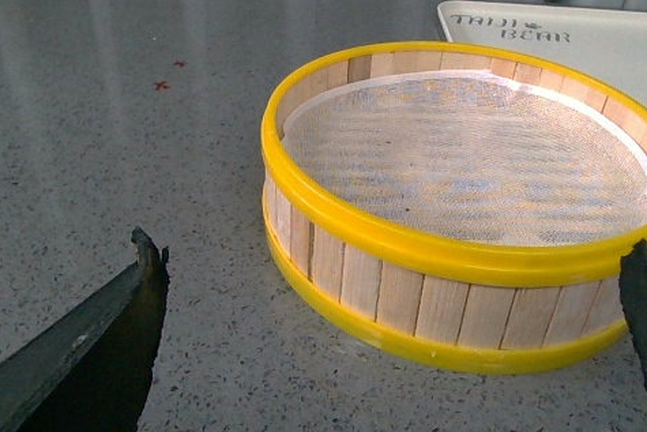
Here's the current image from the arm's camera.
The steamer basket @ (470,198) lies ahead of the gripper tips, along the gripper axis, by 17 centimeters.
The steamer basket @ (470,198) is positioned to the gripper's right.
